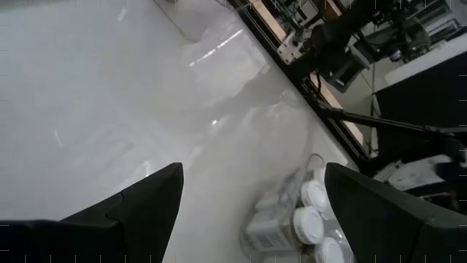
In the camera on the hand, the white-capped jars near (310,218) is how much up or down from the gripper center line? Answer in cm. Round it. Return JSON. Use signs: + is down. {"down_cm": 15}
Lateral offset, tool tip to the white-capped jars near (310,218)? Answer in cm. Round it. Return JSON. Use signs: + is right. {"right_cm": 8}
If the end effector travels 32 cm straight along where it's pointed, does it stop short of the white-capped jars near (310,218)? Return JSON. {"result": false}
